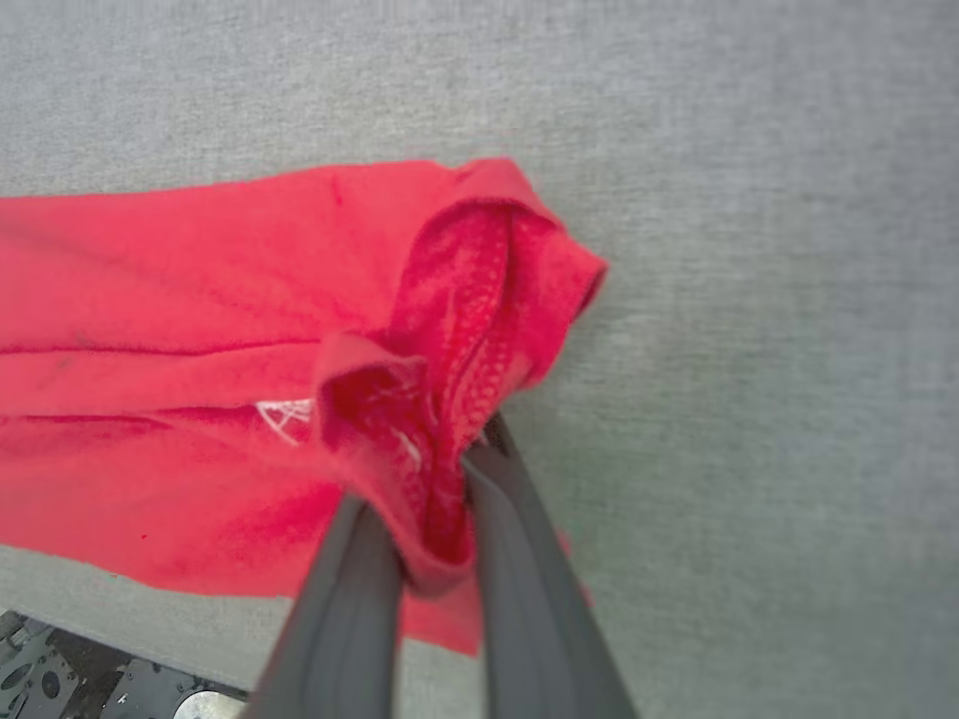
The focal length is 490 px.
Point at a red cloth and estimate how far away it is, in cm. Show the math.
Position in the image: (119, 370)
Opposite edges: (140, 580), (209, 185)
Apparent size = sqrt((209 - 140)^2 + (580 - 185)^2) = 401 px
Actual size ≈ 13.5 cm
Distance = focal length * actual size / apparent size = 490 * 13.5 / 401 = 16.5 cm
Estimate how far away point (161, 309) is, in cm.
15.1
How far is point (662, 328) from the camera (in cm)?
12.2
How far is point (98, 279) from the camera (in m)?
0.158
